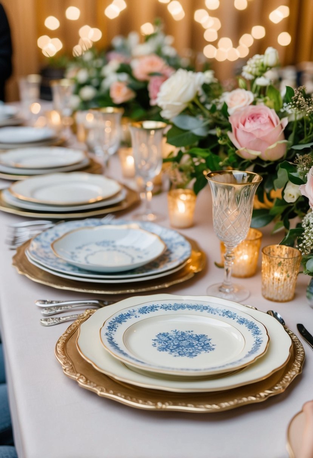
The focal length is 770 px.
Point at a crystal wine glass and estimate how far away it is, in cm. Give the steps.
Location: (232, 222)
Endpoints: (228, 298), (234, 170)
Span in pixels = sqrt((234 - 228)^2 + (298 - 170)^2) = 128 px
Actual span ≈ 19.4 cm
Depth = focal length * actual span / span in pixels = 770 * 19.4 / 128 = 116.7 cm
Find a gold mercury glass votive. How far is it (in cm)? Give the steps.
Location: (279, 272)
Endpoints: (277, 301), (281, 245)
Span in pixels = sqrt((281 - 277)^2 + (301 - 245)^2) = 56 px
Actual span ≈ 8.9 cm
Depth = focal length * actual span / span in pixels = 770 * 8.9 / 56 = 122.4 cm
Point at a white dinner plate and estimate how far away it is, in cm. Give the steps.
Location: (181, 383)
Endpoints: (77, 345), (288, 354)
Span in pixels = sqrt((288 - 77)^2 + (354 - 345)^2) = 211 px
Actual span ≈ 27.0 cm
Depth = focal length * actual span / span in pixels = 770 * 27.0 / 211 = 98.5 cm
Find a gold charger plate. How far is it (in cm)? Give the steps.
Location: (168, 398)
Endpoints: (63, 372), (284, 390)
Span in pixels = sqrt((284 - 63)^2 + (390 - 372)^2) = 222 px
Actual span ≈ 27.5 cm
Depth = focal length * actual span / span in pixels = 770 * 27.5 / 222 = 95.4 cm
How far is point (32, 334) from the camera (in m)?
1.104
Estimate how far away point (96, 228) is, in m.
1.413
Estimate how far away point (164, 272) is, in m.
1.254
